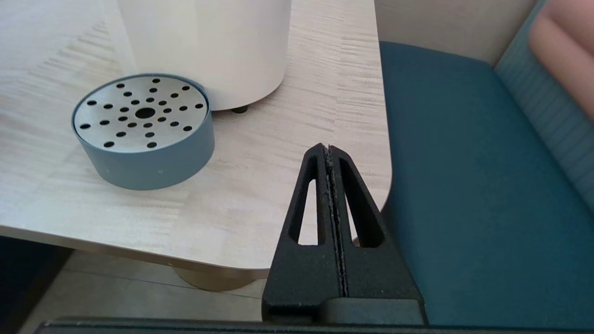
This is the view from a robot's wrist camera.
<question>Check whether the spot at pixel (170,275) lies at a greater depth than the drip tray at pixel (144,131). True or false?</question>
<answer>True</answer>
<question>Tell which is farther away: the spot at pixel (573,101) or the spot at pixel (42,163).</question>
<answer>Of the spot at pixel (573,101) and the spot at pixel (42,163), the camera is farther from the spot at pixel (573,101).</answer>
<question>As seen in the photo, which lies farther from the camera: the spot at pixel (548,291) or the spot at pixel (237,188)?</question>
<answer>Comparing the spot at pixel (548,291) with the spot at pixel (237,188), the object at greater depth is the spot at pixel (548,291).</answer>
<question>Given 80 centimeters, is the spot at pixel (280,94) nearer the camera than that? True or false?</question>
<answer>True</answer>
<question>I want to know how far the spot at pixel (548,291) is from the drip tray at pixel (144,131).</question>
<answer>A string stretched from the spot at pixel (548,291) to the drip tray at pixel (144,131) would measure 75.4 centimeters.</answer>
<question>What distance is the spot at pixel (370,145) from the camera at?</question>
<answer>Looking through the camera, the spot at pixel (370,145) is about 36.8 centimeters away.</answer>
